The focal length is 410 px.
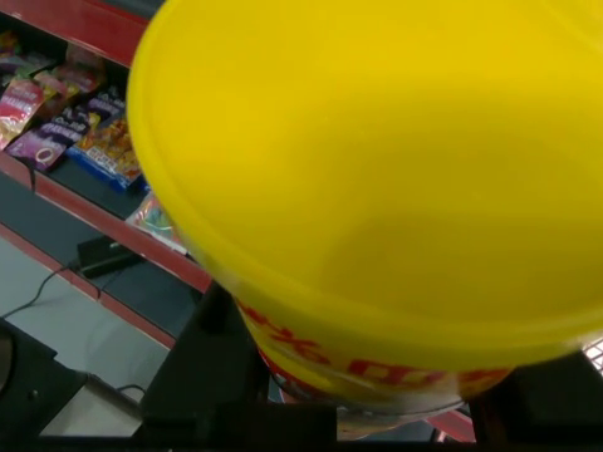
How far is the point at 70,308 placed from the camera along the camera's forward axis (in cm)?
118.6

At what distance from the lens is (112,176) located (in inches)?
29.19

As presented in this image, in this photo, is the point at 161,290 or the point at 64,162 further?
the point at 161,290

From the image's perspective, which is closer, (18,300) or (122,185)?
(122,185)

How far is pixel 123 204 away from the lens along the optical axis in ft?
2.41

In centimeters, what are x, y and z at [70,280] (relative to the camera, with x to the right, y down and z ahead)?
(-62.5, 14.9, 114.6)

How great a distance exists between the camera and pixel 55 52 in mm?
998

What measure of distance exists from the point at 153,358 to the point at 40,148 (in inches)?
23.39

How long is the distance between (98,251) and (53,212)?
0.769 ft

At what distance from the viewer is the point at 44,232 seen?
1.19m

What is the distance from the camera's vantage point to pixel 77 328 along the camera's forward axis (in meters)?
1.16

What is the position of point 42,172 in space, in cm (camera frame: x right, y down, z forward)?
(-47.7, -9.9, 78.0)

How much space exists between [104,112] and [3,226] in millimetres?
627

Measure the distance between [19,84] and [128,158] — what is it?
0.34 m

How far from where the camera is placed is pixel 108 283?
43.74 inches

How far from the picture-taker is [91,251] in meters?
1.12

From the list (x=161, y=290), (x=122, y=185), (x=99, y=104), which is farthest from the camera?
(x=161, y=290)

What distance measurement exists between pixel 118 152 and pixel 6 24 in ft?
2.02

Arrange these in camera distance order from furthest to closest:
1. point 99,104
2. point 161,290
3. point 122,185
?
point 161,290 > point 99,104 > point 122,185

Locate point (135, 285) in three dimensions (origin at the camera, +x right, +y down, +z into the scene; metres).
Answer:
(-0.436, 0.157, 1.101)

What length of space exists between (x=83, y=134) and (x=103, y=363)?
2.043ft

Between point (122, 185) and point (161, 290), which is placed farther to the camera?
point (161, 290)

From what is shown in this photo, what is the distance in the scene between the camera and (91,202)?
742mm
